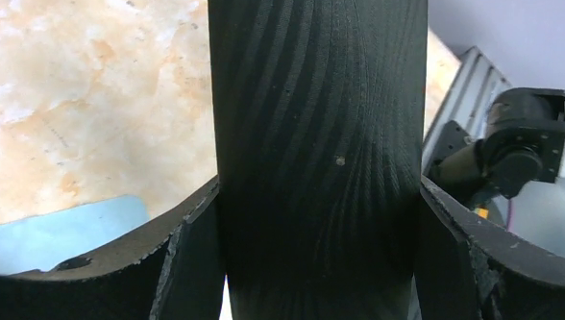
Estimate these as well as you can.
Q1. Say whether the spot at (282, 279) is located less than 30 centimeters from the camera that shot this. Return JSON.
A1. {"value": true}

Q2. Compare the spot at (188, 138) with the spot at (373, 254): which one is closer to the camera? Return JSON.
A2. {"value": "spot at (373, 254)"}

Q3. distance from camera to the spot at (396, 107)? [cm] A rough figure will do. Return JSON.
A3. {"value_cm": 11}

